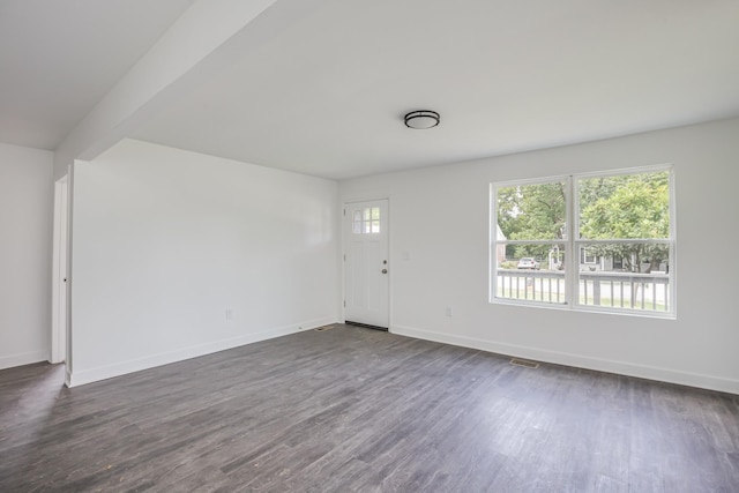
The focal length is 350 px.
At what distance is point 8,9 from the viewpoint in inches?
66.0

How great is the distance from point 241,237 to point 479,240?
10.3 ft

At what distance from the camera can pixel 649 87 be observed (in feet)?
8.25

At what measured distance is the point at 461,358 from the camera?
4199 millimetres

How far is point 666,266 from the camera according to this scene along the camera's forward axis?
11.6 feet

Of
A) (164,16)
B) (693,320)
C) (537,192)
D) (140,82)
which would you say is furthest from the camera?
(537,192)

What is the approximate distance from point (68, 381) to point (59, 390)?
4.8 inches

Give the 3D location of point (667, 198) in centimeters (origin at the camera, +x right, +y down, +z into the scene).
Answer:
(296, -48, 352)

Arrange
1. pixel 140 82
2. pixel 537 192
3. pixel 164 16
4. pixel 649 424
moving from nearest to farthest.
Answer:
pixel 164 16
pixel 140 82
pixel 649 424
pixel 537 192

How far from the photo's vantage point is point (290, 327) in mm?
5309

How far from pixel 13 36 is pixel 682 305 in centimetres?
537

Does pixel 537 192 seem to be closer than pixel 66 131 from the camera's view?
No

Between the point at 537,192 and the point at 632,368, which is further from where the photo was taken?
the point at 537,192

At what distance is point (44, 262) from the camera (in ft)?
13.5

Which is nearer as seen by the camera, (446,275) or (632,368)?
(632,368)

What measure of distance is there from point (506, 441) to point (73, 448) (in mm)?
2887

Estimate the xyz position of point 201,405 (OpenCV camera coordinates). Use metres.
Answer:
(-1.41, 1.33, 2.96)

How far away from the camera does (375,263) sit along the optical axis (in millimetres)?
5641

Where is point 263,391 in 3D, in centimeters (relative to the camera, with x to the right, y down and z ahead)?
(-97, 133, 324)

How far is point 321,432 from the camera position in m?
2.55

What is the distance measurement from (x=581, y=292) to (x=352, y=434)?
2.98 meters

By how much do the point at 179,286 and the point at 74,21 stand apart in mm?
2961

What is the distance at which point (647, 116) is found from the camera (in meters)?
3.07
